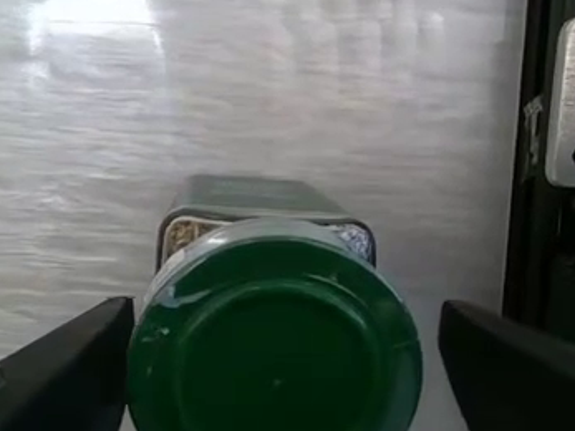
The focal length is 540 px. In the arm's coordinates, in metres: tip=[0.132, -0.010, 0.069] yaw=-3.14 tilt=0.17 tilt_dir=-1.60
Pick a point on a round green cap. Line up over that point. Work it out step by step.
Round green cap: pixel (275, 362)
Spot straight below the gripper: (289, 319)
Error right in the image: about -0.006 m
Error up in the image: about 0.005 m (measured parallel to the ground, though from here the point appears below the landing spot)
Image right, in the arm's axes = (cos(yaw), sin(yaw)) = (cos(-3.14), sin(-3.14)) = (-1.000, -0.002)
Image up, in the arm's axes = (-sin(yaw), cos(yaw)) = (0.002, -1.000)
Move = error right * image right + error up * image up = -0.006 * (-1.000, -0.002) + 0.005 * (0.002, -1.000) = (0.006, -0.005) m
Goal = tip + move = (0.132, -0.010) + (0.006, -0.005) = (0.138, -0.015) m
Length of the move = sqrt(0.006^2 + (-0.005)^2) = 0.008 m
Lined up before moving (within 0.02 m)? 0.008 < 0.02, so yes
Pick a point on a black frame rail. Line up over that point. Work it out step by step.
Black frame rail: pixel (536, 178)
Spot straight below the gripper: (289, 319)
Error right in the image: about 0.087 m
Error up in the image: about 0.023 m
Image right, in the arm's axes = (cos(yaw), sin(yaw)) = (cos(-3.14), sin(-3.14)) = (-1.000, -0.002)
Image up, in the arm's axes = (-sin(yaw), cos(yaw)) = (0.002, -1.000)
Move = error right * image right + error up * image up = 0.087 * (-1.000, -0.002) + 0.023 * (0.002, -1.000) = (-0.087, -0.023) m
Goal = tip + move = (0.132, -0.010) + (-0.087, -0.023) = (0.045, -0.033) m
Length of the move = sqrt((-0.087)^2 + (-0.023)^2) = 0.090 m
Lined up before moving (within 0.02 m)? 0.090 >= 0.02, so no
